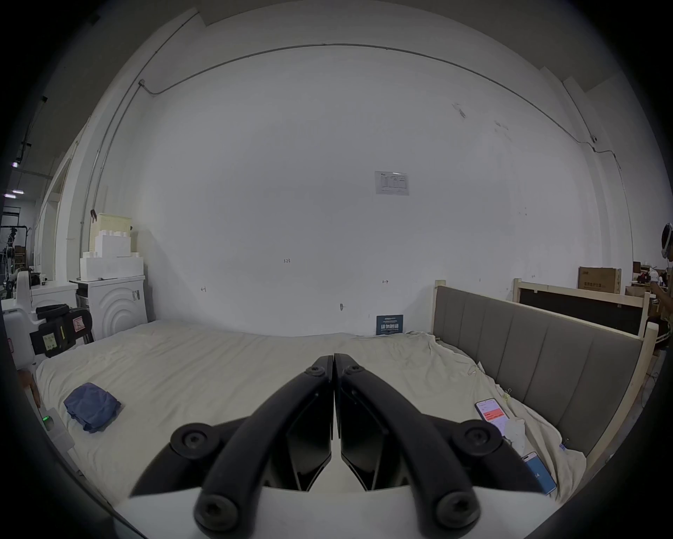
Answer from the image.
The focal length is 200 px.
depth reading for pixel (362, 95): 116 centimeters
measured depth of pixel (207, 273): 121 centimeters
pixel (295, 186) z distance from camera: 119 centimeters
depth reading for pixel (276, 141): 117 centimeters
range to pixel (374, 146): 118 centimeters
